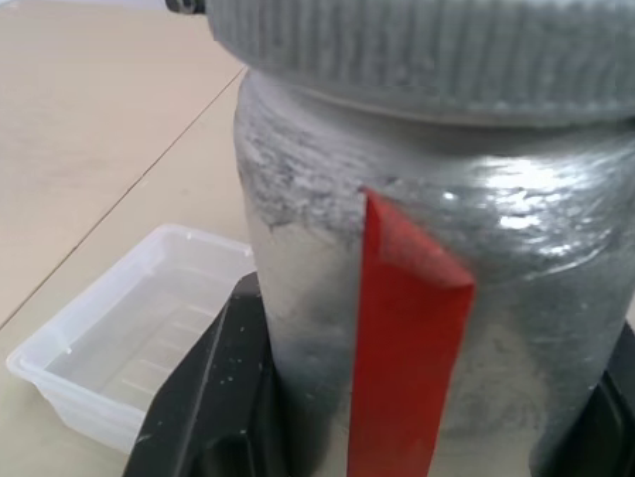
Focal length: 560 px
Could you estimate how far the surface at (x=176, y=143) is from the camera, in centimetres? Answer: 46.1
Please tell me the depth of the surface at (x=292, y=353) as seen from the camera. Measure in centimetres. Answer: 6.3
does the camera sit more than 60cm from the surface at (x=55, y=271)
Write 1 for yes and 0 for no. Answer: 0
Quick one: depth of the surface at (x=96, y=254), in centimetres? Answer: 35.1
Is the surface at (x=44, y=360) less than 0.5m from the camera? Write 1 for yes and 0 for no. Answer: 1
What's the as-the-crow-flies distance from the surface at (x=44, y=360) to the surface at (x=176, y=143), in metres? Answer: 0.256
